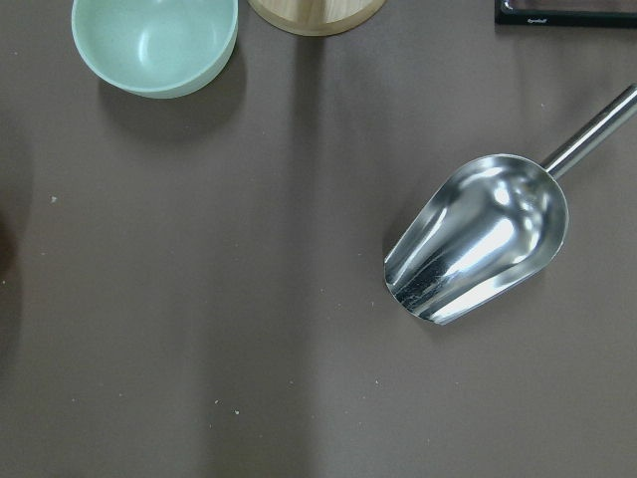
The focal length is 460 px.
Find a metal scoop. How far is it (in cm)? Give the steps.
Location: (494, 224)
Edge pixels: (494, 155), (553, 256)
Apparent span = √((553 − 494)² + (256 − 155)²) = 117 px
Physical span ≈ 8.8 cm
Distance = focal length × physical span / apparent span = 460 × 8.8 / 117 = 34.6 cm
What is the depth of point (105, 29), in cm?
39.0
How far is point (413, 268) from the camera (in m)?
0.368
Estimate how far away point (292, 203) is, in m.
0.397
